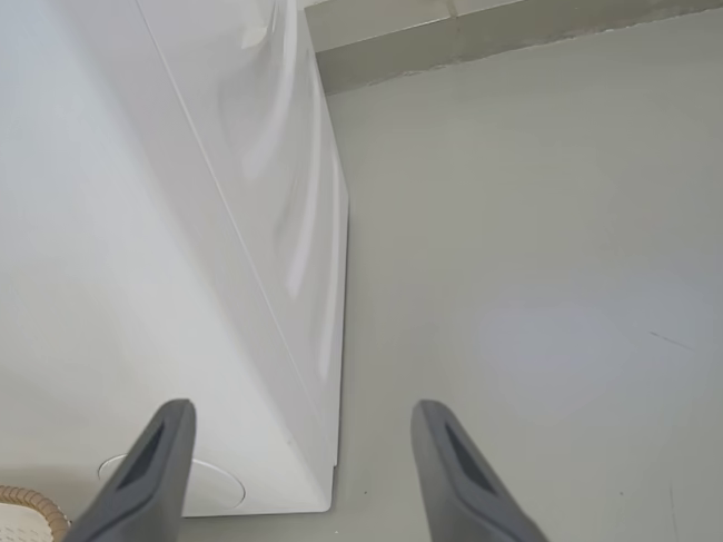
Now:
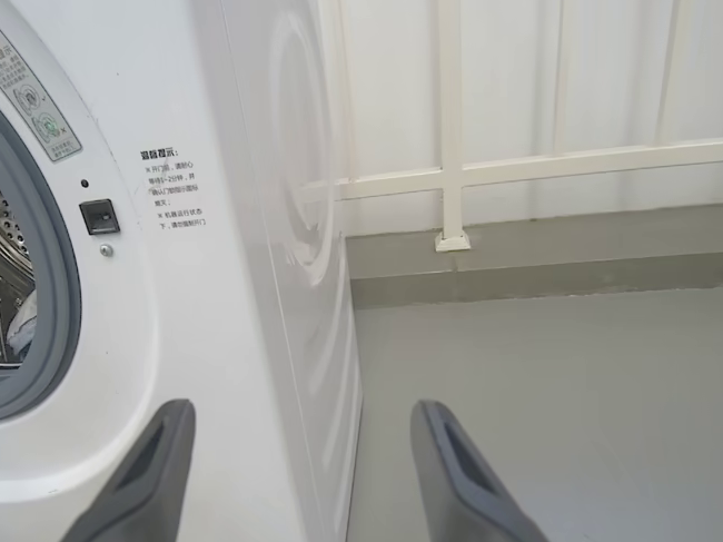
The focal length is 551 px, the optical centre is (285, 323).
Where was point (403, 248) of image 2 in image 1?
[383, 0]
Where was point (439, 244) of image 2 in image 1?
out of view
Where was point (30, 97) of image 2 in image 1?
out of view
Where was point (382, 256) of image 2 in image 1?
[356, 15]
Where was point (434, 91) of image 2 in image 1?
out of view
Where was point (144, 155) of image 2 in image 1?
out of view
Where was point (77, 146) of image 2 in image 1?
out of view
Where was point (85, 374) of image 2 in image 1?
out of view
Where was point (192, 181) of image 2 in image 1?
out of view
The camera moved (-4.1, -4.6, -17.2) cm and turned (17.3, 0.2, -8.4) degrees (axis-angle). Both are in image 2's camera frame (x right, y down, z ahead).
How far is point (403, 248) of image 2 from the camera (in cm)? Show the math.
In image 1: (383, 0)
Lens distortion: small
Corrected for the turn = (383, 0) rotated by (-17.3, -0.2, 8.4) degrees = (400, 210)
Disparity in y = 210 - 248 = -38 px
Pixels from centre = 210 - 323 = -113 px
Depth = (focal length * move down - pixels from centre * move ahead) / disparity = (551 * (-4.6) - (-113) * (-17.2)) / (-38) = (-2534.6 - 1943.6) / (-38) = -4478.2 / (-38) = 117.8 cm
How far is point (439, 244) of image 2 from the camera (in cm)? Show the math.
In image 1: out of view, so can't triangulate
Depth ~ 111.6 cm
